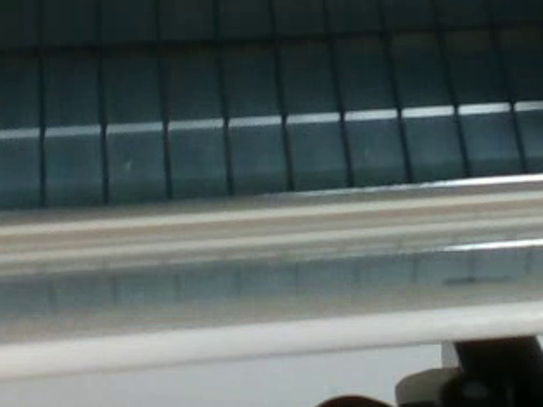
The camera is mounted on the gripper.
The estimated depth of the point at <134, 148> from the camera is 0.426 meters.
Going straight from the point at <12, 127> to the point at <502, 68> covers 0.204 meters.
The distance from the point at <194, 139> to the point at <509, 402> is 0.297 meters.
Of the point at <509, 402> and the point at <194, 139>, the shallower in depth is the point at <509, 402>.
